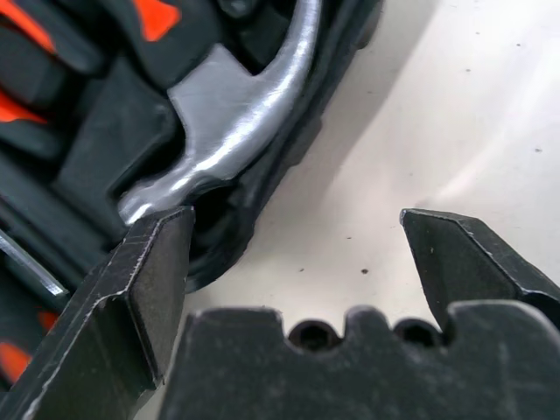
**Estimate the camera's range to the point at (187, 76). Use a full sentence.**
From the lens, the point at (187, 76) is about 113 millimetres away.

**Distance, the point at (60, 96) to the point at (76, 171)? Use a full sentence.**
The estimated distance from the point at (76, 171) to the point at (60, 96) is 29 millimetres.

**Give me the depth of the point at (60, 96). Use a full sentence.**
From the lens, the point at (60, 96) is about 128 millimetres away.

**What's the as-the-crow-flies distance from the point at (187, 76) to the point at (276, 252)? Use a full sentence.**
As the crow flies, the point at (187, 76) to the point at (276, 252) is 67 millimetres.

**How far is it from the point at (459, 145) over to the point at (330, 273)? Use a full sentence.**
The point at (330, 273) lies at a distance from the point at (459, 145) of about 60 millimetres.

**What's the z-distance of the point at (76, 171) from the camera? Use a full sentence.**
The distance from the camera to the point at (76, 171) is 126 millimetres.

